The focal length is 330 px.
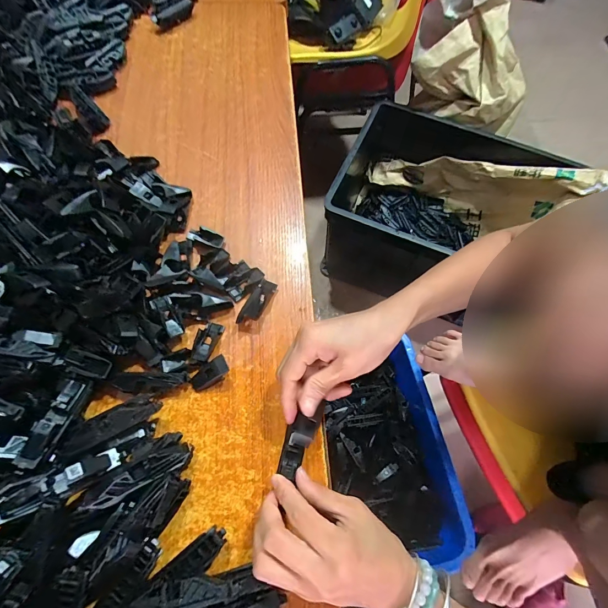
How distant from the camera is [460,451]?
2.591 ft

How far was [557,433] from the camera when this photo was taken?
0.436 m

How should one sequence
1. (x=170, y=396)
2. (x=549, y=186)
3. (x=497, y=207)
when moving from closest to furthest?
(x=170, y=396)
(x=549, y=186)
(x=497, y=207)

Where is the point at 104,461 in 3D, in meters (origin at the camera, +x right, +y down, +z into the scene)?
(-0.156, 0.125, 0.268)

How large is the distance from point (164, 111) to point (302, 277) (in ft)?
1.019

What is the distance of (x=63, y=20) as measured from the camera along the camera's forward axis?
0.472 meters

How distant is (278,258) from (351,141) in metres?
0.823

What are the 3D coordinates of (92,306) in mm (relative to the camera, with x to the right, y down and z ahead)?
(-191, 3, 316)

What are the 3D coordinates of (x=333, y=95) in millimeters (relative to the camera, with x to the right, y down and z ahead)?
(87, -570, 915)

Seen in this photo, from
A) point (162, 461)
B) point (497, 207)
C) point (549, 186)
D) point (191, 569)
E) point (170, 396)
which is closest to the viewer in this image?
point (191, 569)

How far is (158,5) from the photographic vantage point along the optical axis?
0.539 meters

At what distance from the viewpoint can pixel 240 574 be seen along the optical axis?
9.63 inches

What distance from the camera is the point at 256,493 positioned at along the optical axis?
27.6 centimetres

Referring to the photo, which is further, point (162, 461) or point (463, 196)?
point (463, 196)

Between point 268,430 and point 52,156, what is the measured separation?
38.6cm

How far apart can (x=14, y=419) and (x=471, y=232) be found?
109.6 centimetres

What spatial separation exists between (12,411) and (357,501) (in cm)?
28.1

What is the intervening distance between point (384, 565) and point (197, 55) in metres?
0.658

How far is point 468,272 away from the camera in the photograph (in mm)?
315

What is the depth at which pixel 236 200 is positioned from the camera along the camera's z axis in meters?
0.403

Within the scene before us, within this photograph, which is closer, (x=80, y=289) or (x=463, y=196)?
(x=80, y=289)

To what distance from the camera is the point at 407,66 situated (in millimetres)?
843

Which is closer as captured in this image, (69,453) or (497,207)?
(69,453)
